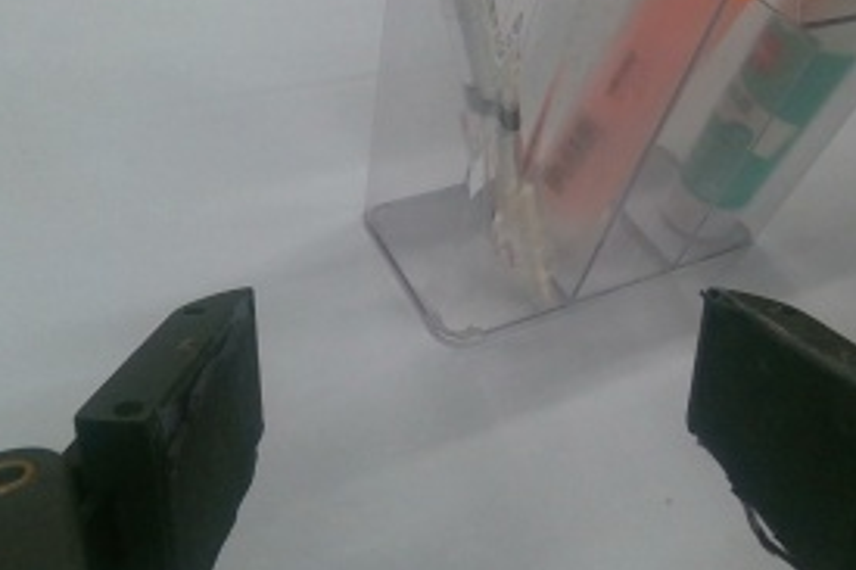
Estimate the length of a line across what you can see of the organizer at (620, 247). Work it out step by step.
Real size ≈ 13.1 cm
Opposite edges: (371, 146), (826, 146)
Size in the image = 826 − 371 = 455 px
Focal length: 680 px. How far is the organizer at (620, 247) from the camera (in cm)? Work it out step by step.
Distance from the camera = focal length × real size / size in the image = 680 × 13.1 / 455 = 19.6 cm
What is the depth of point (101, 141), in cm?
22.5
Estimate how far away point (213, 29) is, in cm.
27.6
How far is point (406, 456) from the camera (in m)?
0.168
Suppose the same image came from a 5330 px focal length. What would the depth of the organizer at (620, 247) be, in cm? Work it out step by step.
Distance from the camera = focal length × real size / size in the image = 5330 × 13.1 / 455 = 153.5 cm
